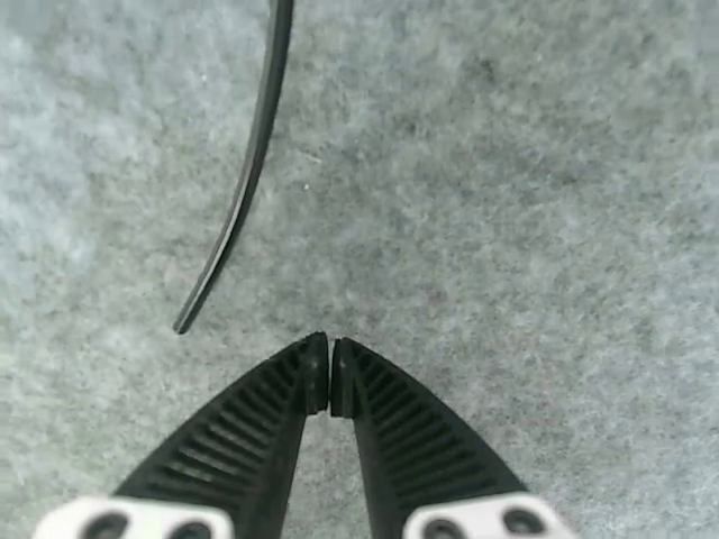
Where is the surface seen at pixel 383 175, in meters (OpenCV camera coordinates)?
(0.003, -0.022, 0.118)

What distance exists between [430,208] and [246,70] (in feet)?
0.168

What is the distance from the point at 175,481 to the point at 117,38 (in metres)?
0.090

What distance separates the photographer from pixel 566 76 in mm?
112

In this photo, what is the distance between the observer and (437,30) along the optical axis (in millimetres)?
109

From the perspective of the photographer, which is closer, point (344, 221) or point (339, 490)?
point (344, 221)

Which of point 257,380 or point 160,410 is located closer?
point 257,380

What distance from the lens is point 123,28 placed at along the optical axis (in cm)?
10.7

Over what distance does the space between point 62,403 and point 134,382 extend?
0.068ft

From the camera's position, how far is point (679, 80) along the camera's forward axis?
113mm

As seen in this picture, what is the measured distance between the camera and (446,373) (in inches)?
5.29

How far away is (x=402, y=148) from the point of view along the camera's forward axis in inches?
4.57

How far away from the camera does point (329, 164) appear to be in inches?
4.59

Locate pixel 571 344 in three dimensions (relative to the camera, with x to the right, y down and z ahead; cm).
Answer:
(5.2, 1.9, 13.3)

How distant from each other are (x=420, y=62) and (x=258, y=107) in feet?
0.121

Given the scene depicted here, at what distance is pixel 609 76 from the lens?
11.3 cm

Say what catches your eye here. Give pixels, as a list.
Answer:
- loose black cord (242, 191)
